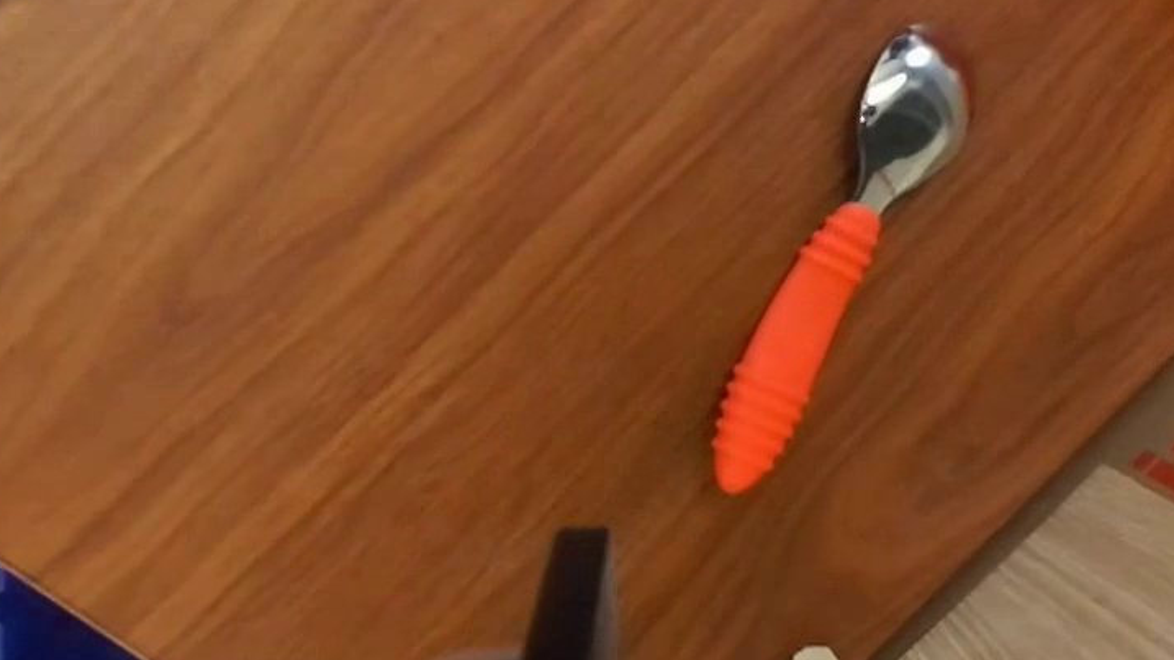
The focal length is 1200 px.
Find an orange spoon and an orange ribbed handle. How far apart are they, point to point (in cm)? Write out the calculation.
Orange spoon: at (912, 102), depth ≈ 30.8 cm
Orange ribbed handle: at (790, 344), depth ≈ 32.4 cm
Gap in the image plane ≈ 6.8 cm
Depth gap = 32.4 - 30.8 = 1.6 cm
Straight-line distance = √(gap in the image plane² + depth gap²) = √(6.8² + 1.6²) = 7.0 cm
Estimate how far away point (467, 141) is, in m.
0.29
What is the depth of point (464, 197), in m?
0.30
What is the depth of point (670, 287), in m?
0.32
